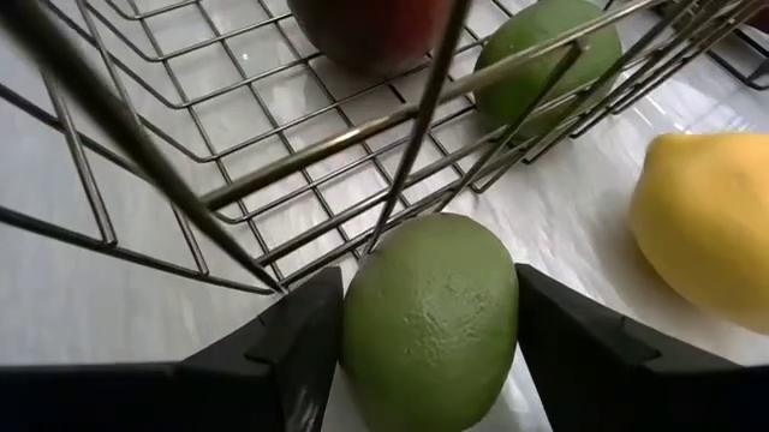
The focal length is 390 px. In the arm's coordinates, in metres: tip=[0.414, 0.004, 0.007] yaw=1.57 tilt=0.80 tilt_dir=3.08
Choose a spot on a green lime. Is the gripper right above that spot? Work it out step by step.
Green lime: pixel (429, 317)
Spot straight below the gripper: (428, 284)
Gap right in the image ≈ -0.003 m
Gap up in the image ≈ -0.013 m
Image right, in the arm's axes = (cos(yaw), sin(yaw)) = (cos(1.57), sin(1.57)) = (0.001, 1.000)
Image up, in the arm's axes = (-sin(yaw), cos(yaw)) = (-1.000, 0.001)
Move = gap right × image right + gap up × image up = -0.003 × (0.001, 1.000) + (-0.013) × (-1.000, 0.001) = (0.013, -0.003) m
New position = tip + move = (0.414, 0.004) + (0.013, -0.003) = (0.427, 0.001) m
Length of the move = √(0.013² + (-0.003)²) = 0.013 m
Lined up (within 0.02 m)? 0.013 < 0.02, so yes
